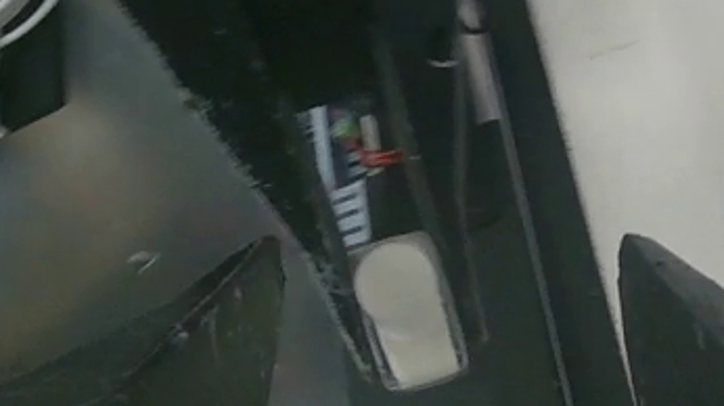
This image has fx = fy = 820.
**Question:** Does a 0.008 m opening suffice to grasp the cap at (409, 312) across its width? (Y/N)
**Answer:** N

